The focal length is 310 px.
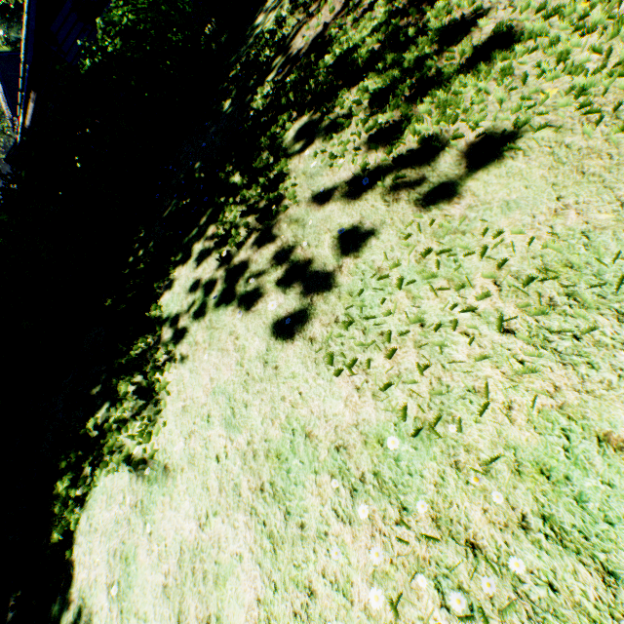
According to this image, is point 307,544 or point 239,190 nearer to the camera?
point 307,544

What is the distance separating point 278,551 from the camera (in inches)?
87.4

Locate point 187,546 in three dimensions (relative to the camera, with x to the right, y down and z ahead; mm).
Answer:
(-1097, 2070, 2754)

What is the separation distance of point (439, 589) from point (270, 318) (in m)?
2.40

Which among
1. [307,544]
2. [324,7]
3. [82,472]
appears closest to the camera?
[307,544]

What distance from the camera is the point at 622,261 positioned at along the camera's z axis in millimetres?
1771

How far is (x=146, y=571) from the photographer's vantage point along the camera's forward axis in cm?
295

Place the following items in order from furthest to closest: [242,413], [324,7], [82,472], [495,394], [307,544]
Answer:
[324,7], [82,472], [242,413], [307,544], [495,394]

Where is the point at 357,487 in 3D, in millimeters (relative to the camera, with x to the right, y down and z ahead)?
(304, 1180, 2092)

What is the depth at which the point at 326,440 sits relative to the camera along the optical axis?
2.37 meters

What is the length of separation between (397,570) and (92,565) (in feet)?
12.2

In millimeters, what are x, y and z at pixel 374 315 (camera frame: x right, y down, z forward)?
(501, 27, 2486)

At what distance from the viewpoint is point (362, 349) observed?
252 centimetres

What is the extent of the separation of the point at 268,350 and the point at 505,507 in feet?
7.05

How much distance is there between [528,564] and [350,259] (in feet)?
7.69

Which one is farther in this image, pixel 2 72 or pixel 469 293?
pixel 2 72

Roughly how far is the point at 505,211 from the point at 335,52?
3979mm

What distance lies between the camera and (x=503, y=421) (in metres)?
1.78

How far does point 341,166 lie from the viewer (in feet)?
11.4

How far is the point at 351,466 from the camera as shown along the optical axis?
7.14 ft

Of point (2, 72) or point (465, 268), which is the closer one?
point (465, 268)

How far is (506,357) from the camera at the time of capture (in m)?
1.87

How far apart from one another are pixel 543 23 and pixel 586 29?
1.34 feet
